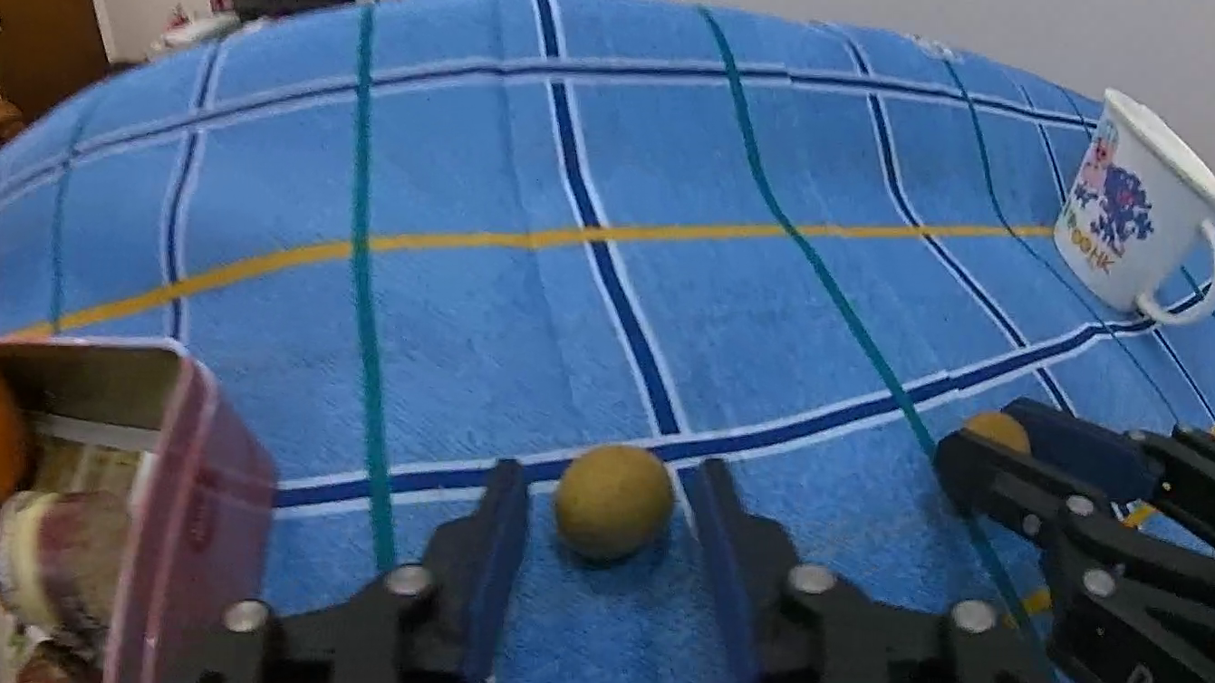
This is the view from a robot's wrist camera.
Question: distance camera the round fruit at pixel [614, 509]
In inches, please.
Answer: 4.2

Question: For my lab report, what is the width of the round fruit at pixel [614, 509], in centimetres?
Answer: 2.6

